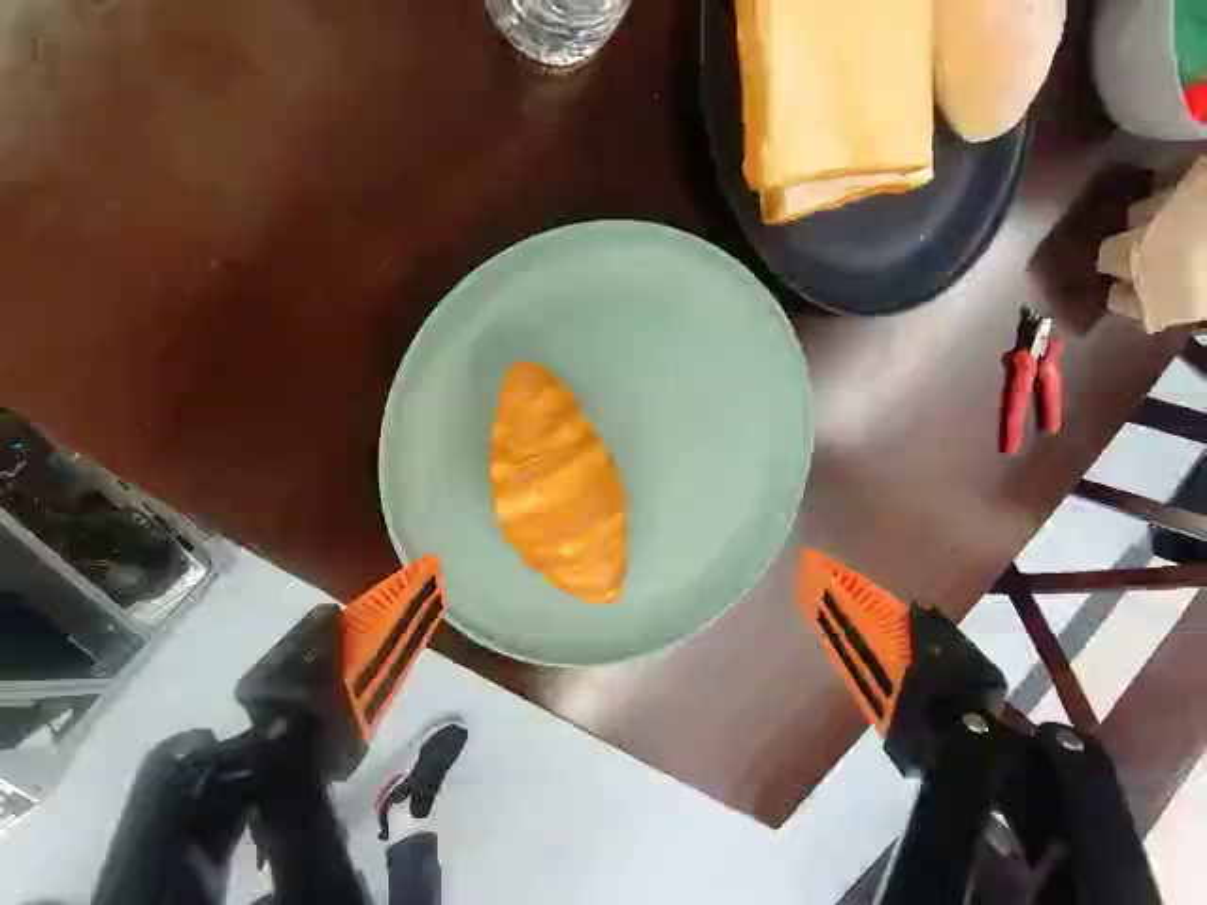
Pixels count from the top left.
Which is the more distant of the red-handled pliers and the green plate at pixel column 708, row 444?
The red-handled pliers is more distant.
open gripper how much for the croissant? I need it in inches.
About 2.6 in across.
Can you tell whether the green plate at pixel column 708, row 444 is broader than 7 in? Reply YES or NO.
YES.
Give me the depth of the croissant. I need it in inches.
Its depth is about 8.6 in.
What is the true length of the croissant, not its size in pixels? I need it in inches.
Maybe 4.3 in.
Identify whichever of the sliced bread and the dark plate at pixel column 887, row 264 lies farther from the camera.
It would be the dark plate.
